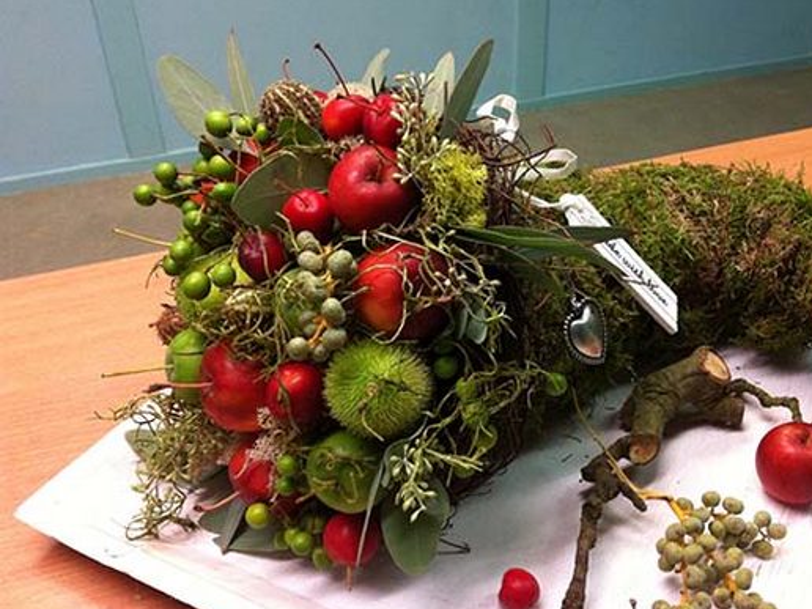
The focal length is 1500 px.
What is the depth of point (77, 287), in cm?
106.0
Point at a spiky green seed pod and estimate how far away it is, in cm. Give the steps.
Location: (378, 389)
Opposite edges: (326, 383), (431, 395)
Span in the image = √((431 − 326)² + (395 − 383)²) = 106 px
Physical span ≈ 5.3 cm
Distance = focal length × physical span / span in the image = 1500 × 5.3 / 106 = 75.0 cm
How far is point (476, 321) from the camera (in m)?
0.751
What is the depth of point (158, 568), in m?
0.809
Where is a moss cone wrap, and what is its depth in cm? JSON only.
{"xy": [745, 268], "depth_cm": 94.7}
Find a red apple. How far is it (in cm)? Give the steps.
Location: (394, 290)
Opposite edges: (391, 246), (408, 339)
Span in the image = √((408 − 391)² + (339 − 246)²) = 95 px
Physical span ≈ 4.7 cm
Distance = focal length × physical span / span in the image = 1500 × 4.7 / 95 = 74.2 cm
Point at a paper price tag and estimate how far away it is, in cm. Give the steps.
Location: (627, 265)
Opposite edges: (567, 195), (677, 331)
Span in the image = √((677 − 567)² + (331 − 195)²) = 175 px
Physical span ≈ 10.3 cm
Distance = focal length × physical span / span in the image = 1500 × 10.3 / 175 = 88.3 cm
